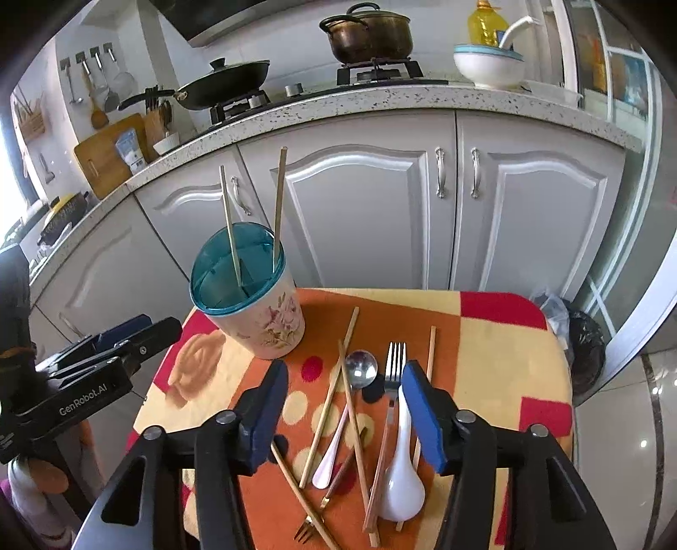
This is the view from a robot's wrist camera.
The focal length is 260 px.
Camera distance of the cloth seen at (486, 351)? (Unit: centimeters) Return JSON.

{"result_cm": 26.6}

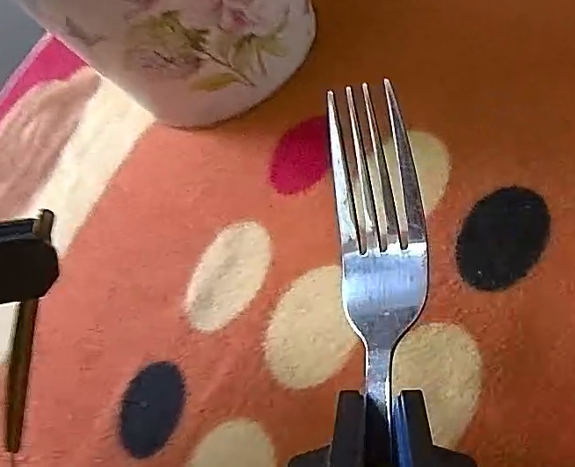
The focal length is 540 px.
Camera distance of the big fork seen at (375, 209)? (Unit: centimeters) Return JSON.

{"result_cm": 13.8}

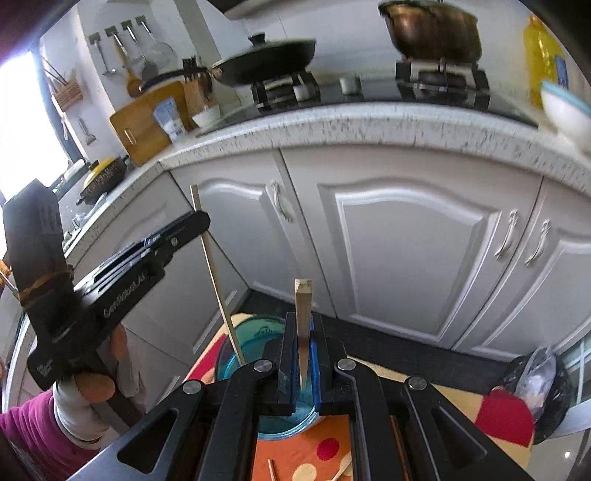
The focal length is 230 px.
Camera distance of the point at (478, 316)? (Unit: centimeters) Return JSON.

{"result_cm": 41.6}

